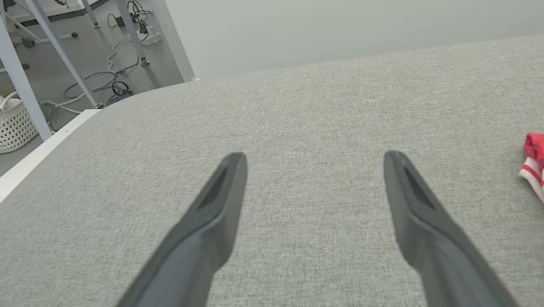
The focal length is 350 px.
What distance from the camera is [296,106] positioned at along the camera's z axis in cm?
32.6

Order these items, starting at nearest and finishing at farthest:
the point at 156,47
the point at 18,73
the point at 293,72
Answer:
the point at 293,72, the point at 18,73, the point at 156,47

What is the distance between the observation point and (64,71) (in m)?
1.832

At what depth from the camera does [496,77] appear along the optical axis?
0.286m

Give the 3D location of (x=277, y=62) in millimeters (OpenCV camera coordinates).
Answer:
(13, -183, 685)

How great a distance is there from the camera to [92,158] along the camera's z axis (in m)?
0.357

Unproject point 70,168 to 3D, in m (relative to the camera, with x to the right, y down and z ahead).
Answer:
(-0.198, 0.015, 0.355)

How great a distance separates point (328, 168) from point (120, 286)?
0.154 m

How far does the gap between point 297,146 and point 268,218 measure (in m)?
0.072

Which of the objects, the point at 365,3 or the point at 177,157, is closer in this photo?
the point at 177,157

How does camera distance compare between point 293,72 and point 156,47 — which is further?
point 156,47

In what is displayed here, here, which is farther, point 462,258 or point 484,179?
point 484,179

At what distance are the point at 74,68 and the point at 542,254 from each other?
1.441 meters

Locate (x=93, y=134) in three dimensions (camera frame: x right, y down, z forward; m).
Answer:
(-0.203, -0.022, 0.408)

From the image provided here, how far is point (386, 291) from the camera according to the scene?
0.174m

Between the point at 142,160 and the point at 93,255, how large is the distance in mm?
99

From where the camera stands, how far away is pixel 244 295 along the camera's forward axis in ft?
0.640

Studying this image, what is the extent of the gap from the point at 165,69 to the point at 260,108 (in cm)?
130.0

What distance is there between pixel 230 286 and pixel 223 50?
56.8cm

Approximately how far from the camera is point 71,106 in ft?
4.718

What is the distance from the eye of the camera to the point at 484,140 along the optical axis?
230mm

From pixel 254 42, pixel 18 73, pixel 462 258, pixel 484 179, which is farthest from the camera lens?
pixel 18 73

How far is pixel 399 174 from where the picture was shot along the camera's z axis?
0.091 m
